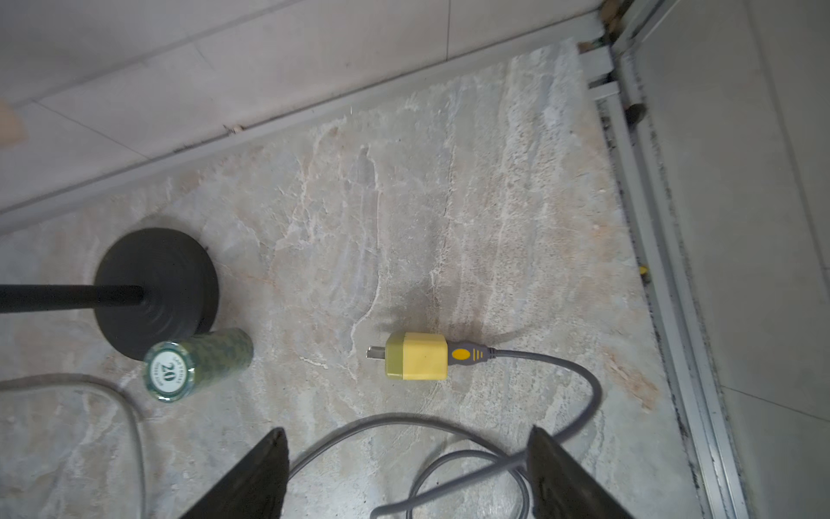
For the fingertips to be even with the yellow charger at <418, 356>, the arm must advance 3.9 inches.
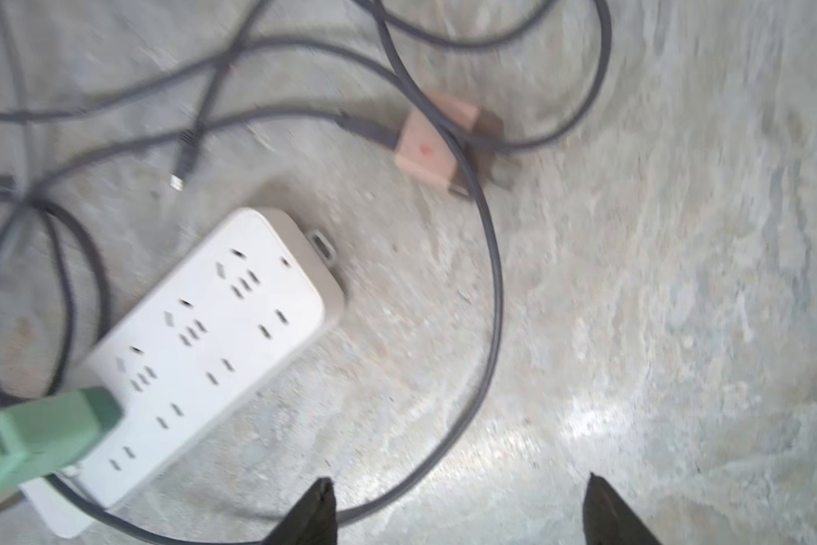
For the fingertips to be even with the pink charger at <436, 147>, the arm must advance 5.4 inches.
